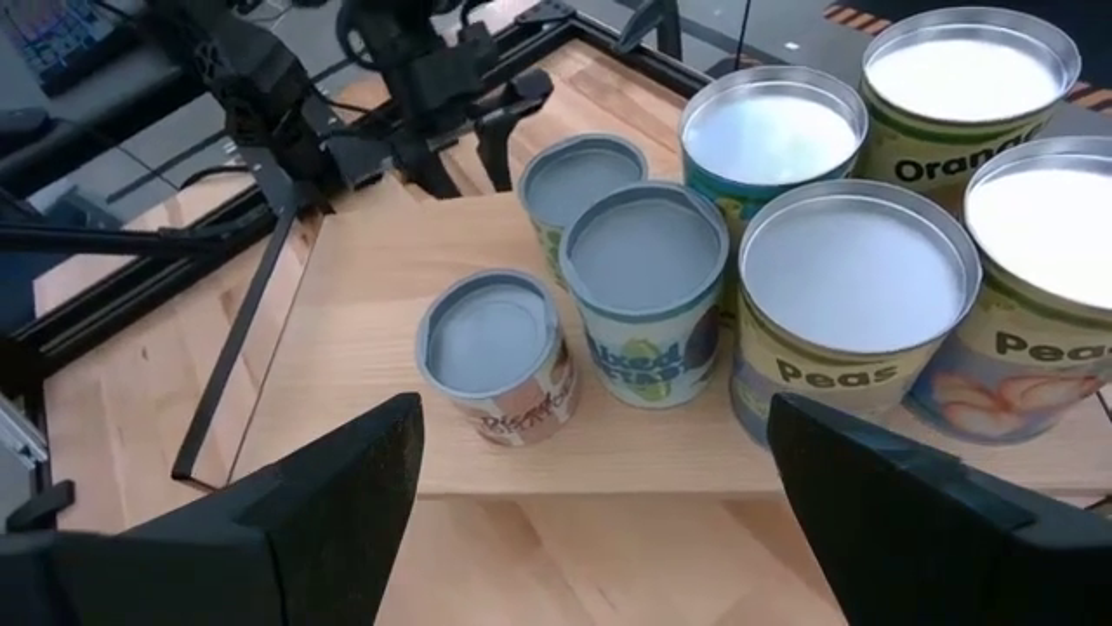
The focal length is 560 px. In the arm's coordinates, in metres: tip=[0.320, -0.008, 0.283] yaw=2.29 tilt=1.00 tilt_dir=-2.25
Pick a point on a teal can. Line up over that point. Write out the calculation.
Teal can: at (774, 122)
Going straight down, the gripper lands at: (692, 618)
Offset right in the image ≈ 0.065 m
Offset up in the image ≈ 0.142 m
Image right, in the arm's axes = (cos(yaw), sin(yaw)) = (cos(2.29), sin(2.29)) = (-0.659, 0.752)
Image up, in the arm's axes = (-sin(yaw), cos(yaw)) = (-0.752, -0.659)
Move = offset right * image right + offset up * image up = 0.065 * (-0.659, 0.752) + 0.142 * (-0.752, -0.659) = (-0.150, -0.045) m
Target = tip + move = (0.320, -0.008) + (-0.150, -0.045) = (0.170, -0.053) m
Length of the move = sqrt((-0.150)^2 + (-0.045)^2) = 0.157 m
Lined up before the move (within 0.02 m)? 0.157 >= 0.02, so no
